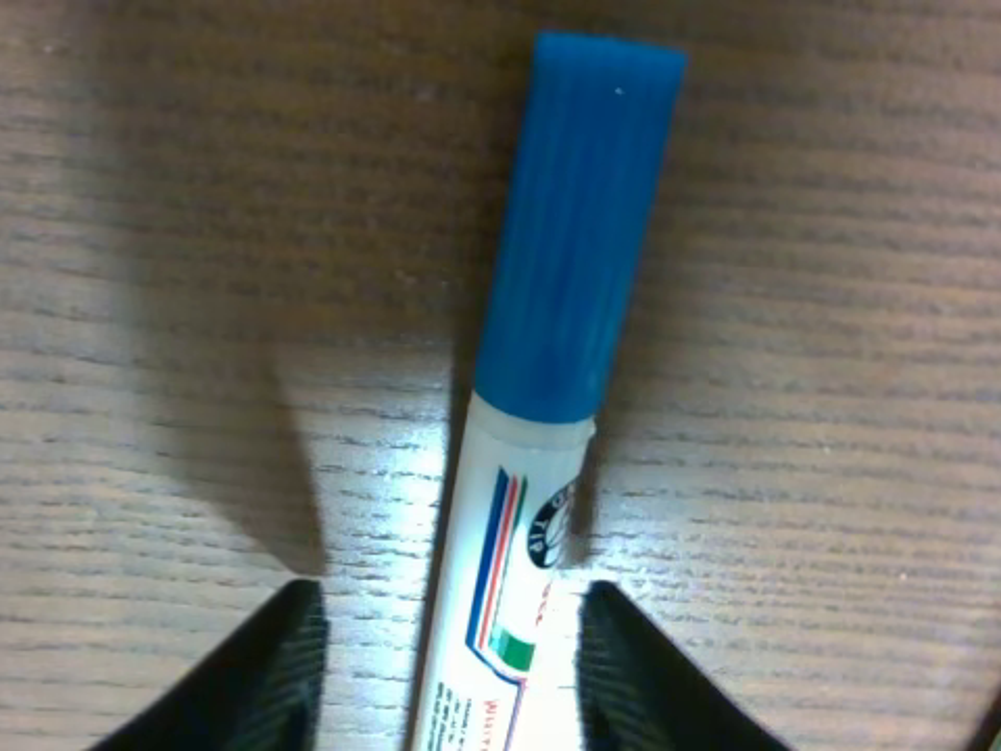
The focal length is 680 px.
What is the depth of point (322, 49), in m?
0.072
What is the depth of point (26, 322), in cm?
8.5
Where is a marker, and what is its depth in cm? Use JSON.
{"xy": [605, 82], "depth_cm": 6.4}
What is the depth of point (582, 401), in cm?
7.6
